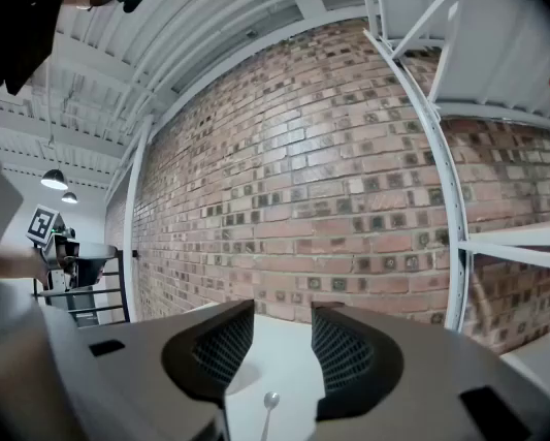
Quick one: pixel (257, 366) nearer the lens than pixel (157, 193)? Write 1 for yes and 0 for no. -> 1
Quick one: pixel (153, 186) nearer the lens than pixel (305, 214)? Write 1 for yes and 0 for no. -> 0
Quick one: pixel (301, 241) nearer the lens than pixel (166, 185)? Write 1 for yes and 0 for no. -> 1
